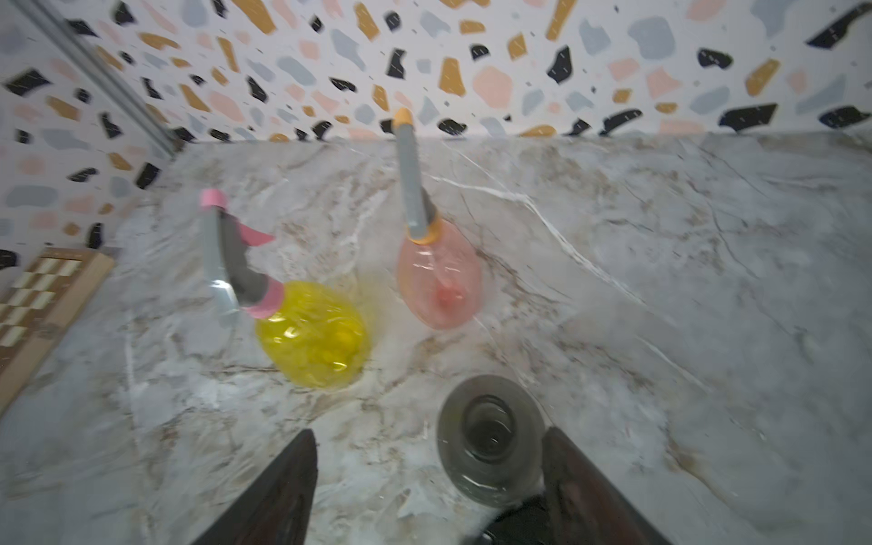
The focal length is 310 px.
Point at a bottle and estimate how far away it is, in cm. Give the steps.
Pixel: (310, 330)
Opposite edges: (203, 242), (357, 374)
Size in the image = √((357 − 203)² + (374 − 242)²) = 203 px
True size ≈ 18.0 cm
Distance from the camera = focal length × true size / size in the image = 310 × 18.0 / 203 = 27.5 cm
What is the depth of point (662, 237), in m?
0.344
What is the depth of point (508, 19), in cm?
37.3
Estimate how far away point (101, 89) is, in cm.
56.4
